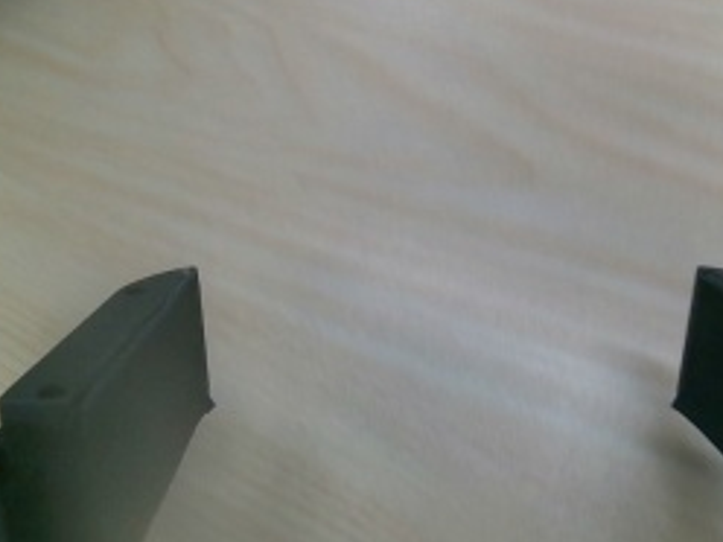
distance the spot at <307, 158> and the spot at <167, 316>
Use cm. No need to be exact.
about 8 centimetres
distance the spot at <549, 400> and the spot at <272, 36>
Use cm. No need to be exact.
about 12 centimetres
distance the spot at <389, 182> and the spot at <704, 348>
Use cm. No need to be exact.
about 8 centimetres
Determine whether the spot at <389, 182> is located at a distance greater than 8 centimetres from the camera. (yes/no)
yes
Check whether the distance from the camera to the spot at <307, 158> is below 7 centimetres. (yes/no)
no
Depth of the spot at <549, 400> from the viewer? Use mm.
about 120 millimetres
